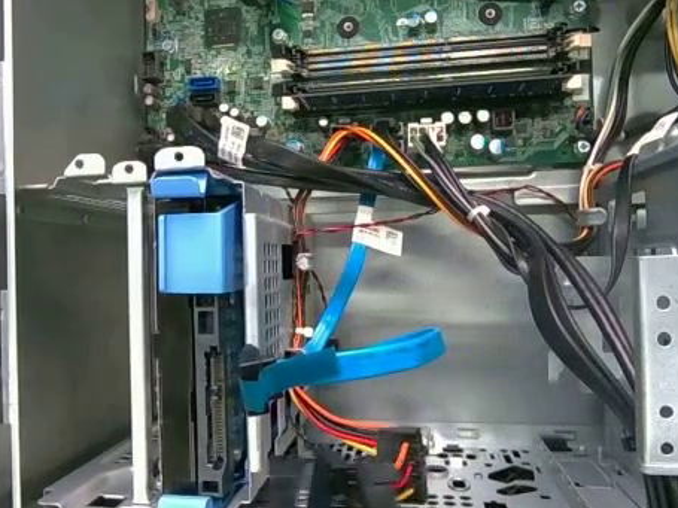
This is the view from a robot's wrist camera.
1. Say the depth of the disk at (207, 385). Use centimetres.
I'd estimate 19.4 cm.
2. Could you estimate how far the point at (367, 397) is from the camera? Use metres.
Maybe 0.341 m.
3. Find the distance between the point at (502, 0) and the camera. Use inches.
The camera is 12.5 in from the point at (502, 0).
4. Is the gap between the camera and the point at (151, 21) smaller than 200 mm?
No.
